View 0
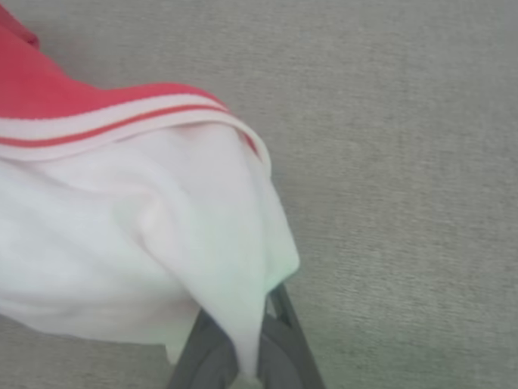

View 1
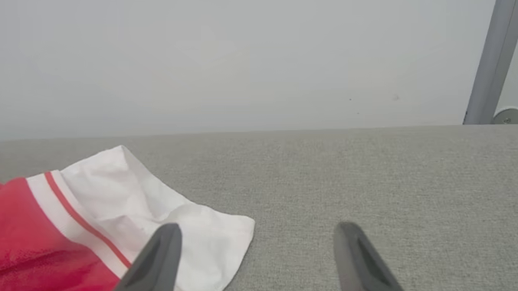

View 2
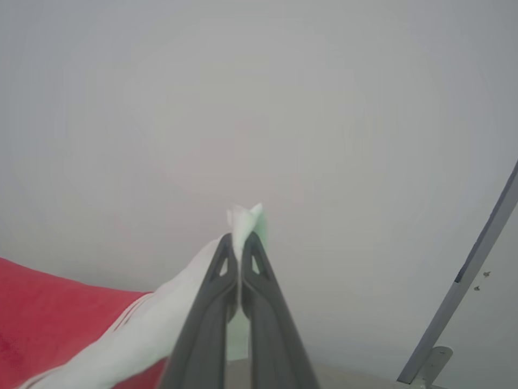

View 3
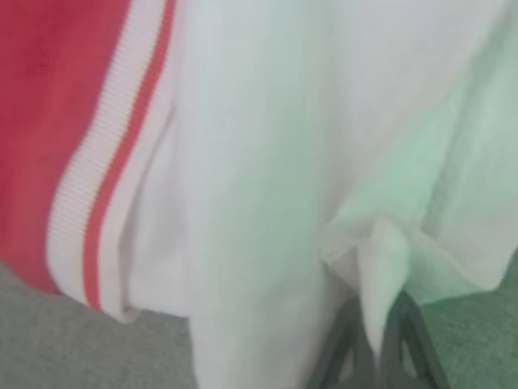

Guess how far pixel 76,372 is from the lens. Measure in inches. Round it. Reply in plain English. The distance between the lens and pixel 76,372 is 6 in.
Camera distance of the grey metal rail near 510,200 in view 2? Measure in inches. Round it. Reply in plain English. The distance from the camera to the grey metal rail near 510,200 in view 2 is 18 in.
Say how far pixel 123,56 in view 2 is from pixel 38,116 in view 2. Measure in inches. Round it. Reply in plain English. Pixel 123,56 in view 2 and pixel 38,116 in view 2 sit about 10 in from each other.
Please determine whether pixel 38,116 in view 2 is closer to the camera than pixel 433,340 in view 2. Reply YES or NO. YES
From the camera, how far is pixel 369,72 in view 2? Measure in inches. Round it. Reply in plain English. Pixel 369,72 in view 2 lies at roughly 15 in from the camera.
